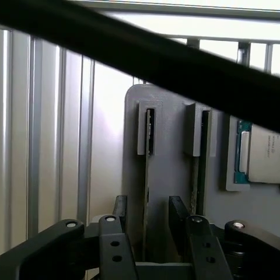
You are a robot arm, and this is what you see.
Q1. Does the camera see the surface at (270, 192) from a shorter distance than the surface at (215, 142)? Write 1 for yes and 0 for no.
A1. 0

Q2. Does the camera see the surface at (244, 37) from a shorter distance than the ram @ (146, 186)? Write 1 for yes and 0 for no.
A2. 0

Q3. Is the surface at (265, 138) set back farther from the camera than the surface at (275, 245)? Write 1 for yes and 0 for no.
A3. 1

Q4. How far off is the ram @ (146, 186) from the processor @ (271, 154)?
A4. 9.0 cm

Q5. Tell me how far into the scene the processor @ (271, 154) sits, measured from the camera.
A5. 16.3 cm

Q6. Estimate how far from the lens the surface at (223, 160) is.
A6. 17.4 cm

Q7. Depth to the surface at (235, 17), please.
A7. 17.9 cm

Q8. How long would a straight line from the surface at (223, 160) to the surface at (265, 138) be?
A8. 3.1 cm

